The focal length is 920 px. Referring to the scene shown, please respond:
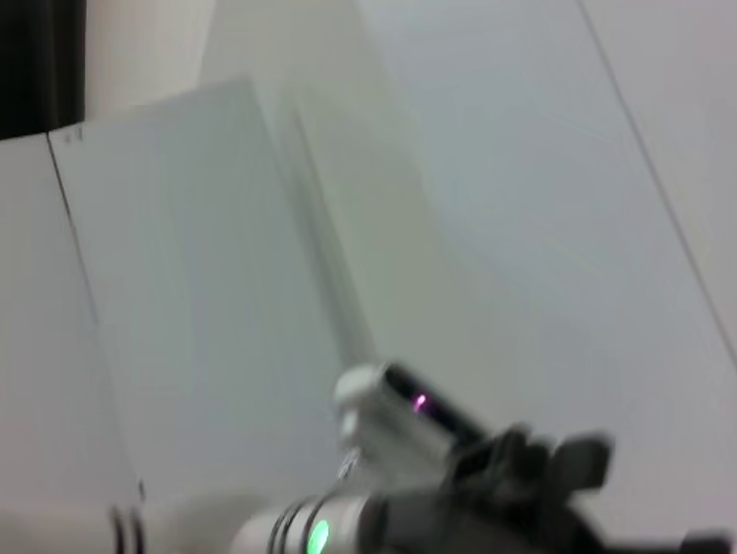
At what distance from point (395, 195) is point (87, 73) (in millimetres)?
2939

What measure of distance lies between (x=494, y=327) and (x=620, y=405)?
21.1 centimetres

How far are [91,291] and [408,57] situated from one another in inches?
29.72

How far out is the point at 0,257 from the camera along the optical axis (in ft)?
5.05

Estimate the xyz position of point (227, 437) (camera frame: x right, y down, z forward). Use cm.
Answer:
(-23.1, 26.2, 149.4)

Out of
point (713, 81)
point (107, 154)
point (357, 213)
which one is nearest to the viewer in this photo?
point (713, 81)

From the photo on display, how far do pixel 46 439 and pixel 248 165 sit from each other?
56.3 cm

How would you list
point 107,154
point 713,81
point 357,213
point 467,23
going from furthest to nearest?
point 107,154
point 357,213
point 467,23
point 713,81

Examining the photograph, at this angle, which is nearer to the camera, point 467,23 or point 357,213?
point 467,23

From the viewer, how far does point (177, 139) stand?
5.265ft

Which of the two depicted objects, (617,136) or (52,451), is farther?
(52,451)

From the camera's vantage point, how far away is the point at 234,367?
1514 mm

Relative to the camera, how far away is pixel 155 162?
5.244ft

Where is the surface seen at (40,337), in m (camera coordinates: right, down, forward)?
(-0.546, 0.100, 1.519)

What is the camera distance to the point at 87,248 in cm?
157.1

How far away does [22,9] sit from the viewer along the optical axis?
4414 mm

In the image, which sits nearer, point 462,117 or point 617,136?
point 617,136

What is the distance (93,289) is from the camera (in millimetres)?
1557

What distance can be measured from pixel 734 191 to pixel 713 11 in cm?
12.9

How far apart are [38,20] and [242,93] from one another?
2830 millimetres

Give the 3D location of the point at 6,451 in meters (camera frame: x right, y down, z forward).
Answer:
(-0.579, 0.279, 1.461)

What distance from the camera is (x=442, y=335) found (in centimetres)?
117.2

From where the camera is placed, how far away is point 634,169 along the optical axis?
77.9cm
